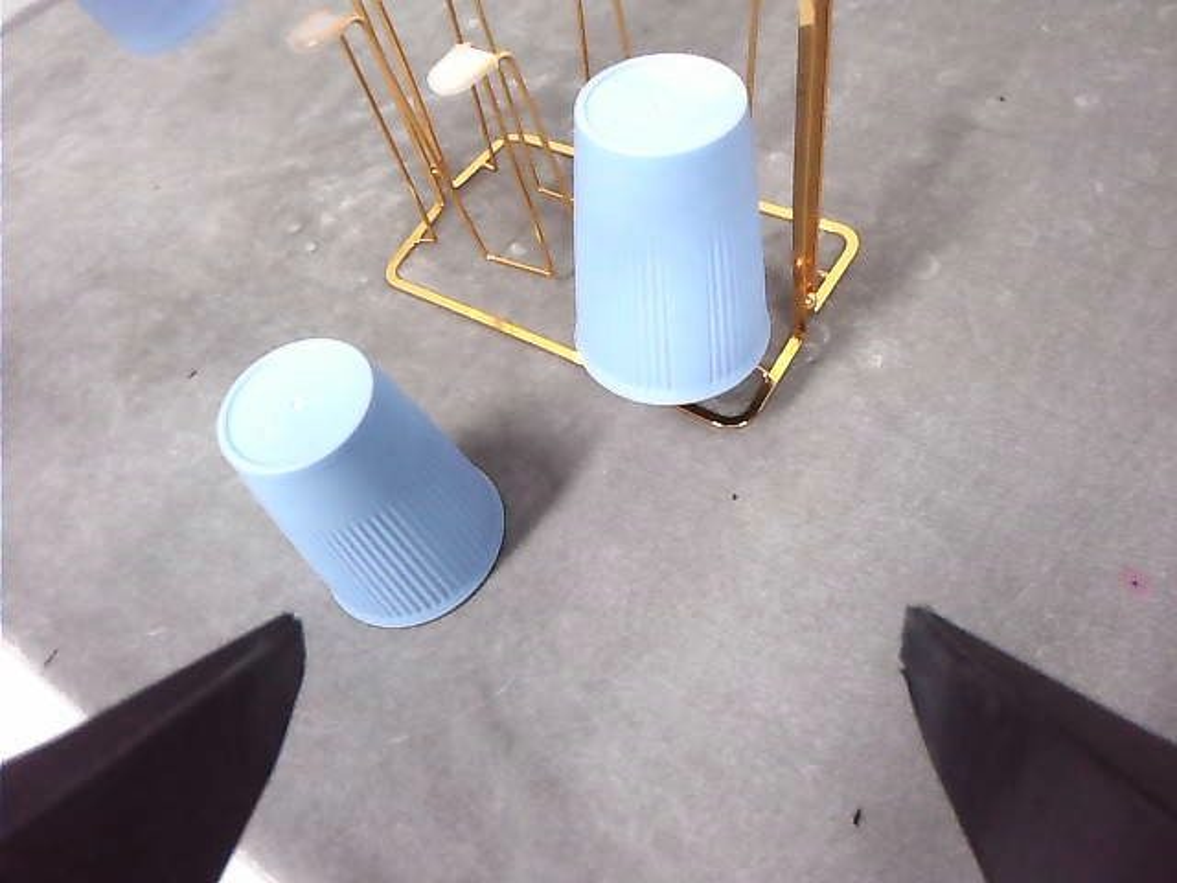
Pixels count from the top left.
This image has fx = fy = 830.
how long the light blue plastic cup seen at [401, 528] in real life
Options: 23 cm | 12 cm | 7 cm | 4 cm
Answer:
12 cm
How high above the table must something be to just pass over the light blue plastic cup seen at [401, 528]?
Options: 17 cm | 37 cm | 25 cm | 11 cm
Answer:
11 cm
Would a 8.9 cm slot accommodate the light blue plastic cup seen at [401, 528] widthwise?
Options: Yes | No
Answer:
Yes
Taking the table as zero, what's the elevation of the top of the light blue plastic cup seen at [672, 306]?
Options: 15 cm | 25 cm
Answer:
15 cm
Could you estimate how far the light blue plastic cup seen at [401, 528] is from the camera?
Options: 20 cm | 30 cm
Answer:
30 cm
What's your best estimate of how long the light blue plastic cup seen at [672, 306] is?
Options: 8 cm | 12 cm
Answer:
12 cm
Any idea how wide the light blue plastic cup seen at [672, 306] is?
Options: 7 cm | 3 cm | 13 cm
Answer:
7 cm
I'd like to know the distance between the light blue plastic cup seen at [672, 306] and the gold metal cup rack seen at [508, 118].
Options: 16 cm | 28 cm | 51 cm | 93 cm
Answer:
28 cm
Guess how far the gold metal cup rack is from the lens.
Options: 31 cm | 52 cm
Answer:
52 cm
